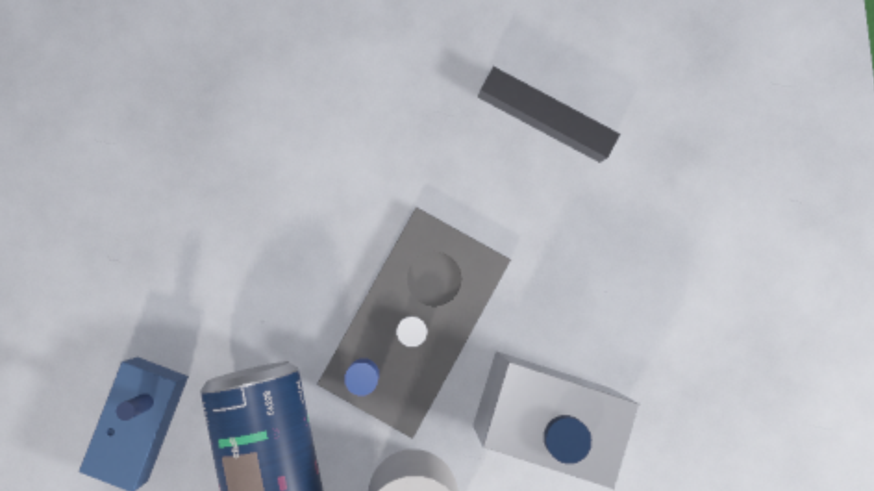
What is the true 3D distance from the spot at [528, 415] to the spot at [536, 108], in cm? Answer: roughly 17 cm
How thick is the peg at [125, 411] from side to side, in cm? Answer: roughly 1 cm
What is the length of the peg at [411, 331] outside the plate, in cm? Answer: roughly 1 cm
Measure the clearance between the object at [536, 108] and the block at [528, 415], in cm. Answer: roughly 12 cm
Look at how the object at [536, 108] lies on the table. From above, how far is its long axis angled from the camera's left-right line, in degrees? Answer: roughly 28 deg
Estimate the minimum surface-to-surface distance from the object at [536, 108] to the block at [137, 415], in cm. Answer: roughly 23 cm
